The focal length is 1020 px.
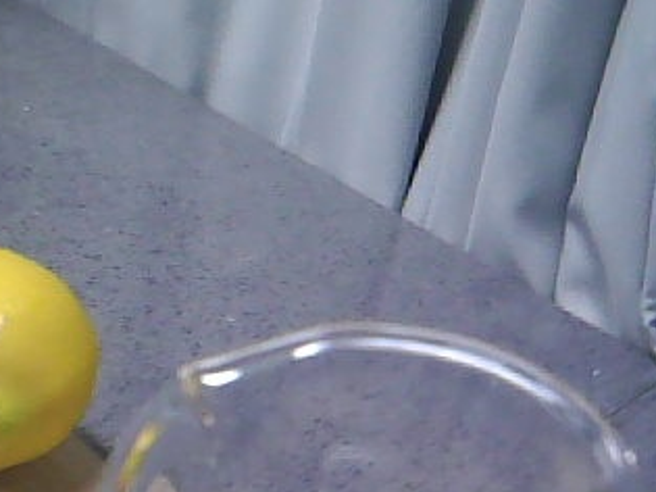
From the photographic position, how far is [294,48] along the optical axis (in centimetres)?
70.4

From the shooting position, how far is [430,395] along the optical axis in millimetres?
110

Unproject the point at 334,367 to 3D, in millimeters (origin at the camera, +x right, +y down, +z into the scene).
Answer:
(1, 13, 109)

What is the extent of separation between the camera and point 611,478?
0.10 meters

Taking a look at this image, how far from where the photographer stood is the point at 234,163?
66.1 centimetres

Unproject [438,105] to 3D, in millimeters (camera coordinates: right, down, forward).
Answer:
(71, -89, 654)

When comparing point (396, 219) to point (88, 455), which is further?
point (396, 219)

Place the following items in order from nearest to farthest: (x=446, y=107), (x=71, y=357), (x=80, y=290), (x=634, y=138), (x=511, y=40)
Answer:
1. (x=71, y=357)
2. (x=80, y=290)
3. (x=634, y=138)
4. (x=511, y=40)
5. (x=446, y=107)

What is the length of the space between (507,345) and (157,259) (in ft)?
0.61

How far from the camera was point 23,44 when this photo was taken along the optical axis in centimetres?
76.7

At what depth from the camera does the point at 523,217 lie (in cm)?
59.7

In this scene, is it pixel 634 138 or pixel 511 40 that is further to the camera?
pixel 511 40

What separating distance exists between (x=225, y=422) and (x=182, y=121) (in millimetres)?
614

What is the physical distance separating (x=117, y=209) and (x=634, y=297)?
11.31 inches

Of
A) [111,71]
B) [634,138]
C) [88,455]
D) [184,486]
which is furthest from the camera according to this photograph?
[111,71]

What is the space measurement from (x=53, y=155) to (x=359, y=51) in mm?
198

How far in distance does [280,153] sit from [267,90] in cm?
5.3

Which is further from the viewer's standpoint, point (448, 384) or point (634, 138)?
point (634, 138)

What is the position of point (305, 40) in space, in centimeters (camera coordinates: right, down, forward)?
(-1.5, -13.7, 69.5)

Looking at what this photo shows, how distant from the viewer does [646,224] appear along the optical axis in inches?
21.13

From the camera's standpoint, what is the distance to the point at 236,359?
0.11m

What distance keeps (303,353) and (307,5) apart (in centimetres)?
60.9

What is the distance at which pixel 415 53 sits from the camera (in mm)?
632
